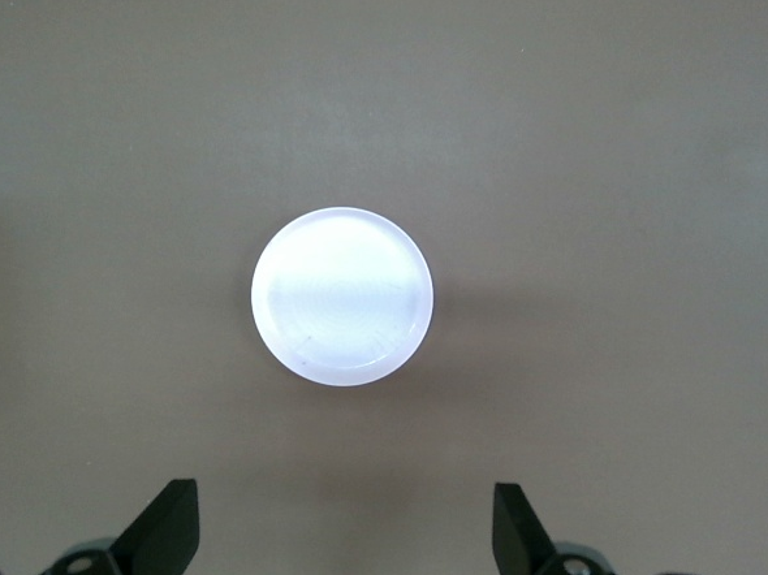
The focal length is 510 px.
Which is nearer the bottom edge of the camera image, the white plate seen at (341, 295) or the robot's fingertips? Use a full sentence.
The robot's fingertips are nearer the bottom of the camera image than the white plate seen at (341, 295).

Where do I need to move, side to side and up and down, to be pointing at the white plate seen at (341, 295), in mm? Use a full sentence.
In its own frame, the gripper should go toward the white plate by 29 mm to the left and 33 mm up.

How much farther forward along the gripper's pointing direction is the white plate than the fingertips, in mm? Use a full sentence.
Projected onto the approach axis, the distance from the fingertips to the white plate comes to 373 mm.

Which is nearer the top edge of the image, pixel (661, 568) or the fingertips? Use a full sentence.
The fingertips are closer to the top edge than pixel (661, 568).

